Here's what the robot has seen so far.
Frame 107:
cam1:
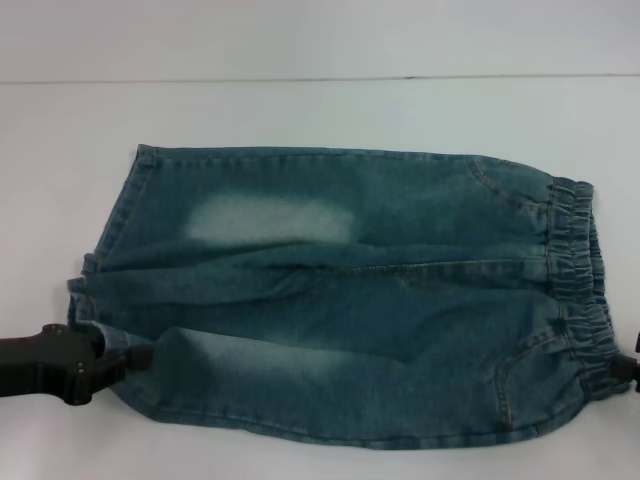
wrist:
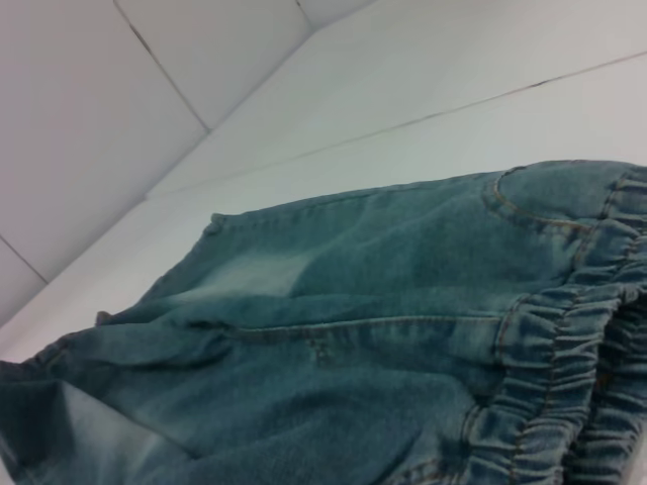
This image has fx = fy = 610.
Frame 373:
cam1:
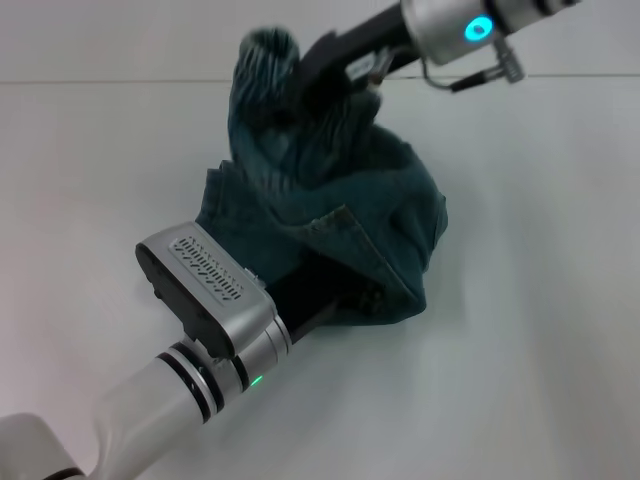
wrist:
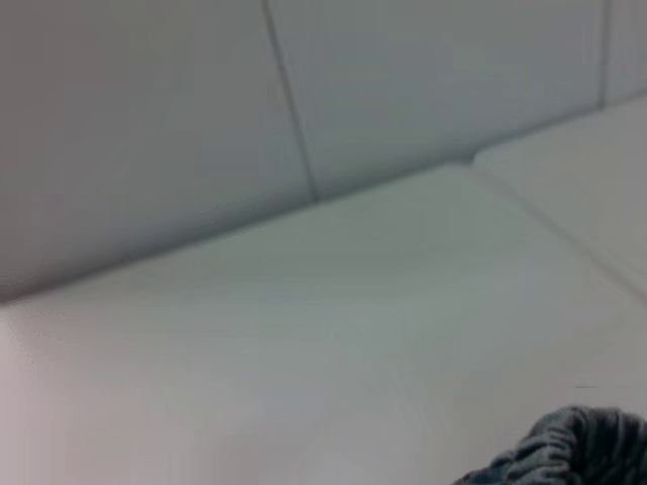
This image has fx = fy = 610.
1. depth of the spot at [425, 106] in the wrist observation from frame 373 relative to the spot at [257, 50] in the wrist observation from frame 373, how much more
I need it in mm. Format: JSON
{"value_mm": 91}
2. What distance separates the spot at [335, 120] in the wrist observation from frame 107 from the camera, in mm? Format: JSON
{"value_mm": 755}
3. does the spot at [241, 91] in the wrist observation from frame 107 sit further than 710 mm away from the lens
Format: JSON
{"value": true}
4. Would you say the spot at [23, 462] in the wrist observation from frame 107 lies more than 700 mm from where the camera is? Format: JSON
{"value": false}
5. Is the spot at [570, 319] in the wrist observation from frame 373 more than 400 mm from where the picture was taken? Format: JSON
{"value": true}
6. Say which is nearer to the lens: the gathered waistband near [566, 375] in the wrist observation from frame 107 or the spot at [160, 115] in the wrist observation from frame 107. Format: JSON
{"value": "gathered waistband near [566, 375] in the wrist observation from frame 107"}
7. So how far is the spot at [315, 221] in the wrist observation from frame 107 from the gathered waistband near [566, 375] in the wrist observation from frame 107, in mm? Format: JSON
{"value_mm": 298}
